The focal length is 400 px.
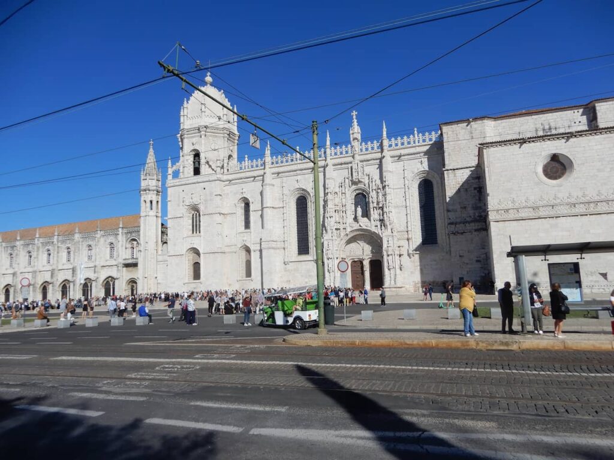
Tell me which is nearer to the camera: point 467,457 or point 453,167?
point 467,457

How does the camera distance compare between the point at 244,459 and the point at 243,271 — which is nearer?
the point at 244,459

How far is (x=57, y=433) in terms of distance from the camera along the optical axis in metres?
4.88

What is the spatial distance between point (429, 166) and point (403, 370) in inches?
1236

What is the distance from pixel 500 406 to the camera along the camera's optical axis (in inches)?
206

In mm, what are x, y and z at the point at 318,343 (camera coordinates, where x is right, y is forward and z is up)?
(319, 11633, -3265)

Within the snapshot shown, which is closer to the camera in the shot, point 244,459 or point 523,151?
point 244,459

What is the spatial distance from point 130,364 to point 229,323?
1114 cm

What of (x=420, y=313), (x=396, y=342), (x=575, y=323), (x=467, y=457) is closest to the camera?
(x=467, y=457)

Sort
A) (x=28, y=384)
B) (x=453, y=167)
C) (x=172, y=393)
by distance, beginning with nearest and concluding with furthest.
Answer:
1. (x=172, y=393)
2. (x=28, y=384)
3. (x=453, y=167)

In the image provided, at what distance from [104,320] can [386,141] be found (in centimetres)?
2795

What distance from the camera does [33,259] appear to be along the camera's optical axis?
59344 millimetres

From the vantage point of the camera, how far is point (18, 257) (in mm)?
60656

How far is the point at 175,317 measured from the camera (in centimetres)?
2766

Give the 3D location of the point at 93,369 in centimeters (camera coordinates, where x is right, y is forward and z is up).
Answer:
(-476, 904, -311)

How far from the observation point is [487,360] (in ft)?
27.3

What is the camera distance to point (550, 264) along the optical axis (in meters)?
12.7

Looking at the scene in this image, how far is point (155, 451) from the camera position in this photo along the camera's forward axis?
4.20 m

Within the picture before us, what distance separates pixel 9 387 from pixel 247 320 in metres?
12.3

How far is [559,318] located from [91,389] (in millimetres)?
10450

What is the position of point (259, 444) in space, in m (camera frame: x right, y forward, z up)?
(-0.50, 4.27, -2.27)

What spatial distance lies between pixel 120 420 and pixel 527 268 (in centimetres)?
1280

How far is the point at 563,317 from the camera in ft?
32.7
